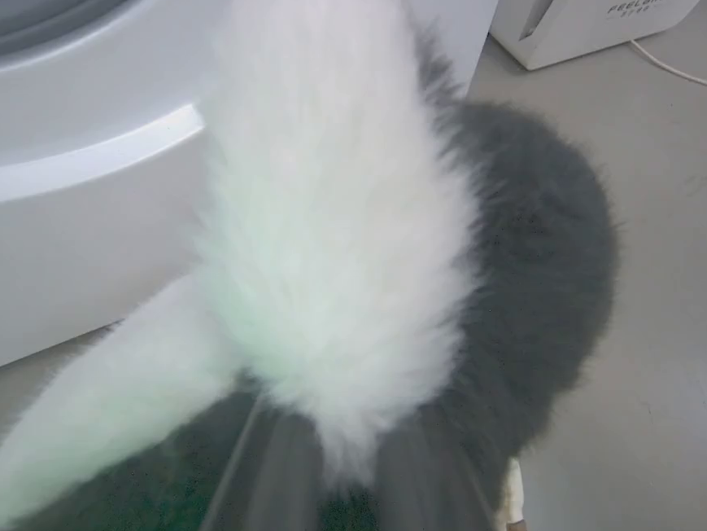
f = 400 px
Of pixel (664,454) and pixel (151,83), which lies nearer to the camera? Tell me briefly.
Pixel (151,83) is closer to the camera.
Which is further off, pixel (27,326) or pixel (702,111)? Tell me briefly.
Looks like pixel (702,111).
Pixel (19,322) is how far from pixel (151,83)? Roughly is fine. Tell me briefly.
Roughly 26 cm.
